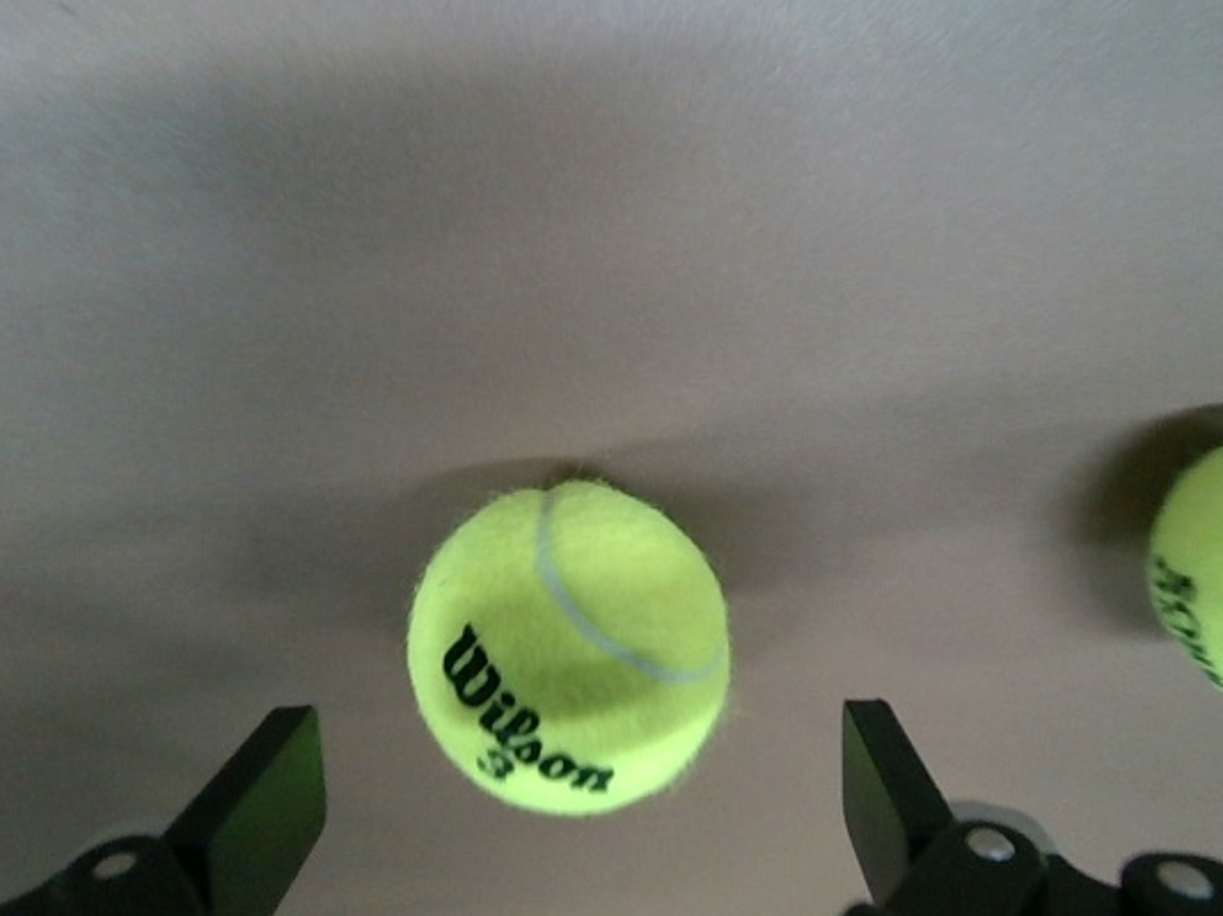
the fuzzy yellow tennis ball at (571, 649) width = 6.5 centimeters
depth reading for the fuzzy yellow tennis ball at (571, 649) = 16.1 centimeters
